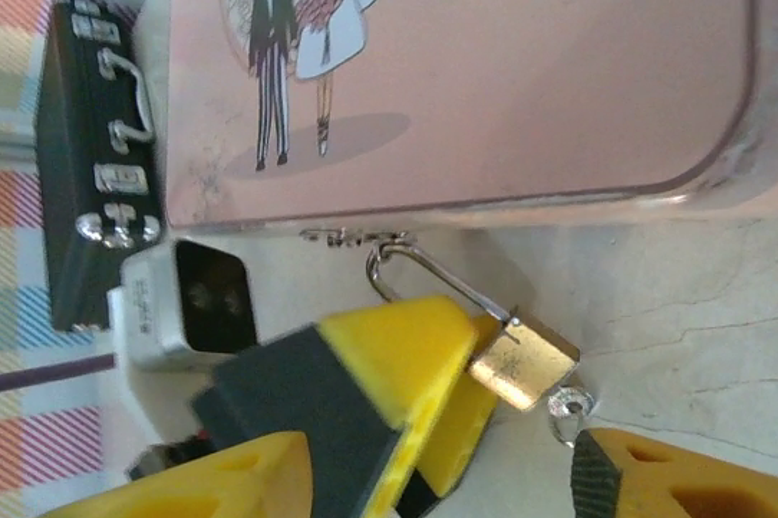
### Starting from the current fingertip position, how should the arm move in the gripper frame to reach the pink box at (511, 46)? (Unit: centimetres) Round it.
right by 1, then up by 6, then forward by 4

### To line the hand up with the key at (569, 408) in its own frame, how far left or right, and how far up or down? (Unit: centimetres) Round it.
right by 4, then down by 6

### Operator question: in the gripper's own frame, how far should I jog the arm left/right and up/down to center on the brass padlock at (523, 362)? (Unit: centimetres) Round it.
right by 3, then down by 4

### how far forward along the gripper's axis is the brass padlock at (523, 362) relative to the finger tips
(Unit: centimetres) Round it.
8

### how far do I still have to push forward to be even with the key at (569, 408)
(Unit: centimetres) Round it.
8

